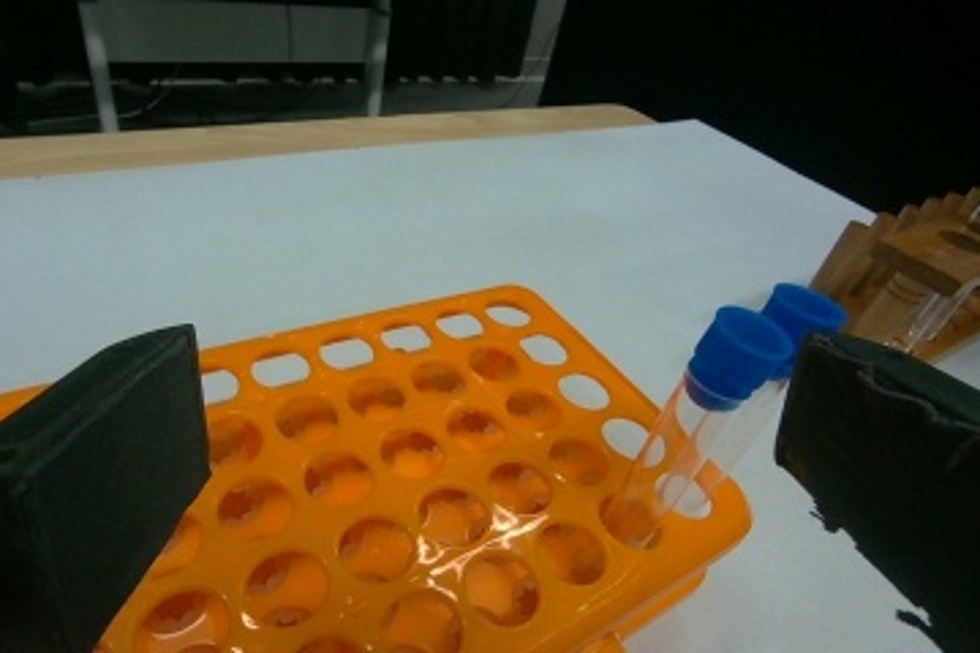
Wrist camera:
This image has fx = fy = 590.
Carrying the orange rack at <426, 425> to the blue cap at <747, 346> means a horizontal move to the right in the frame.
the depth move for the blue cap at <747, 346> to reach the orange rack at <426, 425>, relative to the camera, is farther
